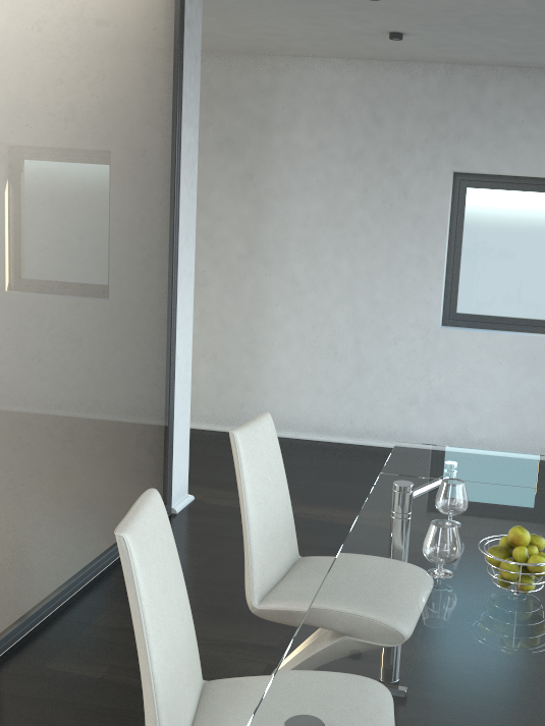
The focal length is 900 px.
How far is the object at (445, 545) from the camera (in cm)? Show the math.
Endpoints: (442, 519), (442, 579)
Physical size ≈ 15.0 cm
Size in the image = 579 - 519 = 60 px
Distance = focal length * physical size / size in the image = 900 * 15.0 / 60 = 225.0 cm
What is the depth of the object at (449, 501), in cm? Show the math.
Endpoints: (450, 478), (451, 520)
Physical size ≈ 12.4 cm
Size in the image = sqrt((451 - 450)^2 + (520 - 478)^2) = 42 px
Distance = focal length * physical size / size in the image = 900 * 12.4 / 42 = 265.7 cm
